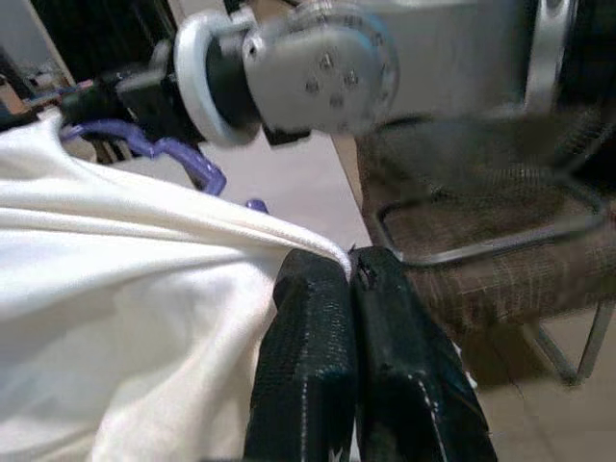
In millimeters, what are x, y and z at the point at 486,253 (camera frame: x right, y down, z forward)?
(320, 42, 704)

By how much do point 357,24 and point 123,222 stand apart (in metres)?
0.113

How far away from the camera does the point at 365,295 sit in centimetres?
7.3

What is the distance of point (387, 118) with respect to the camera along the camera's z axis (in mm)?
173

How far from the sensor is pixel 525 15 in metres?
0.142

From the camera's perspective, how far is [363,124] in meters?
0.174

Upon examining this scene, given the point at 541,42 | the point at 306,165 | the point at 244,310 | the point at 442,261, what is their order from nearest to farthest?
the point at 244,310 < the point at 541,42 < the point at 306,165 < the point at 442,261

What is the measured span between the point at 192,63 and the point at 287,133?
0.056 metres

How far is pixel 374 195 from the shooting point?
881 millimetres

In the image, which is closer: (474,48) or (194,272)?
(194,272)

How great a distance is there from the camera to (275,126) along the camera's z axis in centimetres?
19.0

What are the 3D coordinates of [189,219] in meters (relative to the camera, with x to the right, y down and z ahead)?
(-0.032, -0.003, 0.103)

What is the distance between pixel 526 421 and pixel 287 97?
972 millimetres

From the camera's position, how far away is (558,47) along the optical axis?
0.481 ft

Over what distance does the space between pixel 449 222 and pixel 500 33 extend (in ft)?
2.383

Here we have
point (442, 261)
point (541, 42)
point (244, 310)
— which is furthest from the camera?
point (442, 261)

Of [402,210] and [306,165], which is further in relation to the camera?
[402,210]

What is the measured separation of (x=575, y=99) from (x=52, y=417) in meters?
0.246

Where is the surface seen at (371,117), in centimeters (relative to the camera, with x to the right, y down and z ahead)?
(2.7, -5.0, 17.1)

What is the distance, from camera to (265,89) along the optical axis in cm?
17.5

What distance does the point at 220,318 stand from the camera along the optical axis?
0.322ft

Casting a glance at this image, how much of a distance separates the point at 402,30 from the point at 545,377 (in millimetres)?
1017

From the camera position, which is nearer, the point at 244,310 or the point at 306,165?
the point at 244,310
